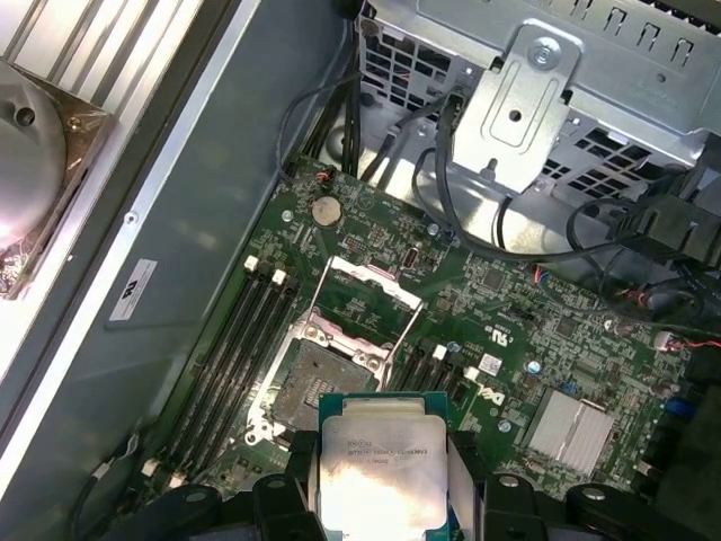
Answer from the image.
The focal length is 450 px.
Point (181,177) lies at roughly 6.9 inches from the camera.
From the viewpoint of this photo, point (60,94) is 13.1 inches away.
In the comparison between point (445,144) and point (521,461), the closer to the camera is point (445,144).
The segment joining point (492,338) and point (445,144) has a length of 5.4 inches.
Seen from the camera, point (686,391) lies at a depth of 11.6 inches.
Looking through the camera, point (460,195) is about 12.7 inches away.
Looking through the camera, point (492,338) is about 11.9 inches away.
